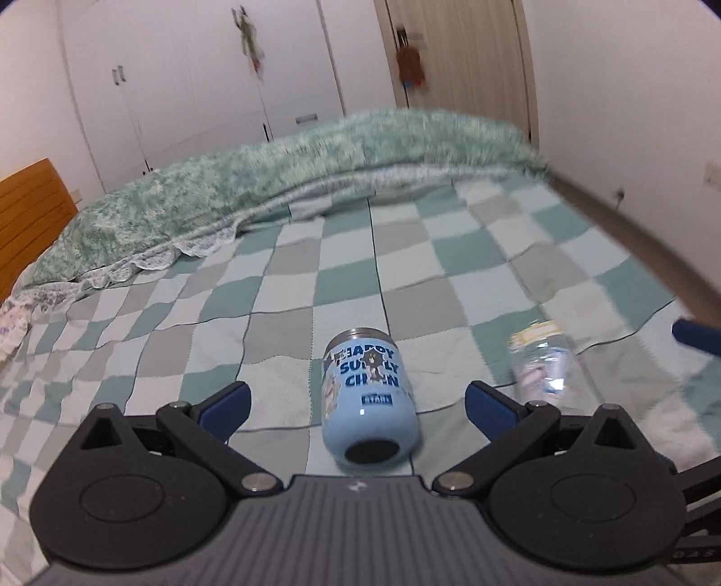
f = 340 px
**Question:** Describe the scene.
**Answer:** A black gripper reaches over a bed in a room with pale cupboards and a wooden door. Two container-like objects lie on the sheet, one light blue and one clear. Bunched-up bedding runs along the far side of the bed.

**Question:** How far away does the spot at x=587, y=136 sit from the point where this was shot? [cm] Just the number.
**Answer:** 135

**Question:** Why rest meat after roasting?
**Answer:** Resting lets the juices settle so the meat stays moist when it is cut.

**Question:** Does the spot at x=137, y=273 sit beyond the 100 centimeters mark from the camera?
**Answer:** No

**Question:** Report the depth value at the spot at x=239, y=309. [cm] Just the number.
**Answer:** 50

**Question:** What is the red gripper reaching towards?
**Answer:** The gripper is black, not red, and it is reaching towards a light blue container.

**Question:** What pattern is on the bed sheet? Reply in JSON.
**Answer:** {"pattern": "checkered"}

**Question:** Roughly how far is the rumpled green duvet at x=270, y=193 from the light blue cup at x=368, y=405 in the actual scene? [cm] Just the number.
**Answer:** 65

